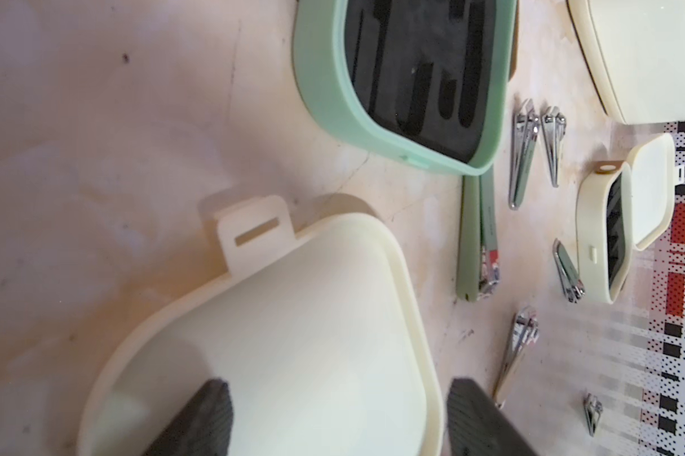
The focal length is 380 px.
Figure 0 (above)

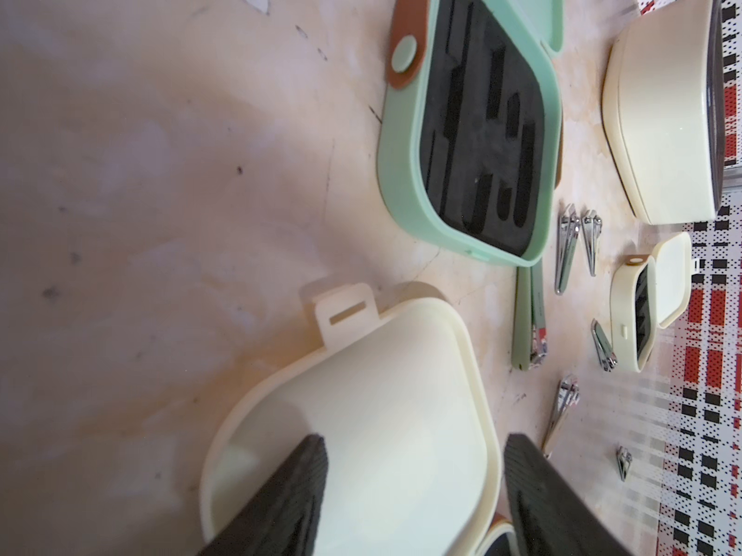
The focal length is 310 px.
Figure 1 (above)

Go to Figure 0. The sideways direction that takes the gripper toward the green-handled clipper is right.
